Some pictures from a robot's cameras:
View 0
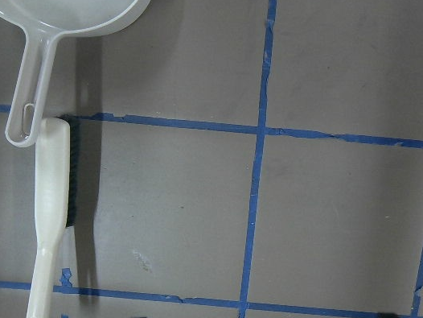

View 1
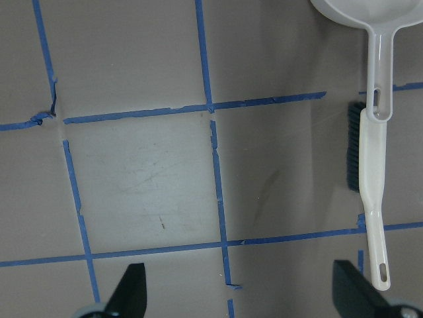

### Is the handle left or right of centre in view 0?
Left.

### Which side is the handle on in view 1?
Right.

